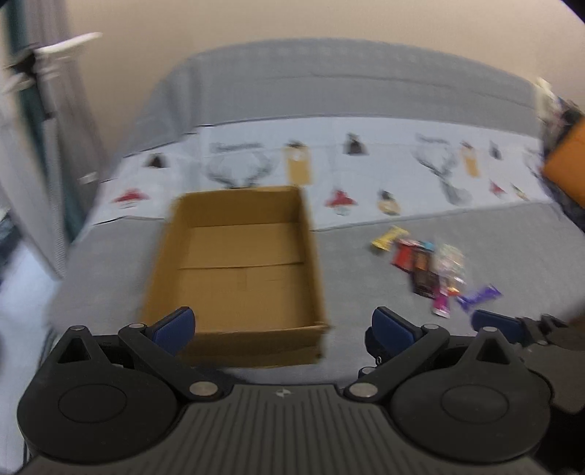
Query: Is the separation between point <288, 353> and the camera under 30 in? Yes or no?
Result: Yes
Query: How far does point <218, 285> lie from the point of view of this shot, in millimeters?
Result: 534
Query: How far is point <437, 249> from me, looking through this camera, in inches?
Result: 24.0
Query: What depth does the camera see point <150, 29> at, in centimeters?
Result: 62.8
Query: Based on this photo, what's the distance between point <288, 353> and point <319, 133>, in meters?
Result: 0.561
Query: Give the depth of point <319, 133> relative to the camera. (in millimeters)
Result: 696
